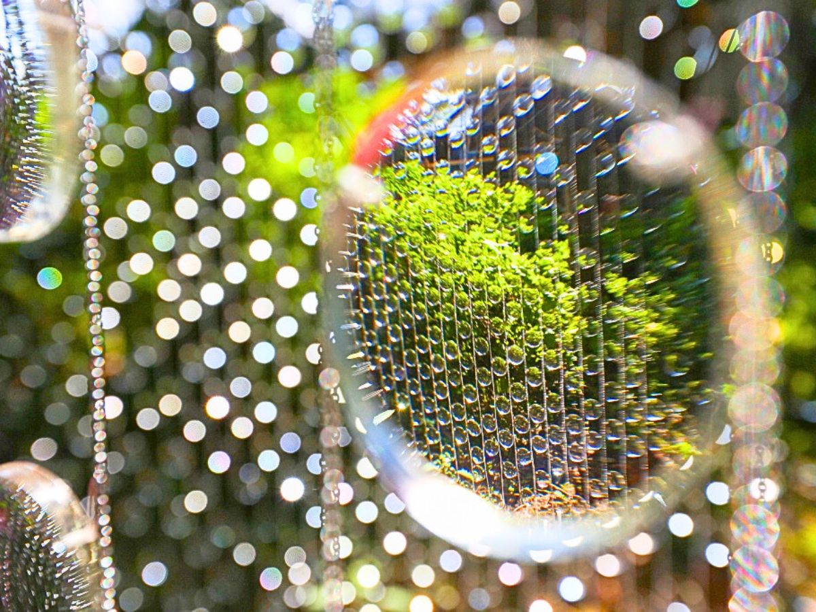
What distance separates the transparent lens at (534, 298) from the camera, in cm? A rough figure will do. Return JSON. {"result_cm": 8}
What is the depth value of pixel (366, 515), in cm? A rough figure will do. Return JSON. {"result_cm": 12}
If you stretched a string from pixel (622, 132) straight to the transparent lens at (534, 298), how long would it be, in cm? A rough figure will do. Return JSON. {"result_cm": 2}
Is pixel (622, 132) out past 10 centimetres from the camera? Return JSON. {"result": false}
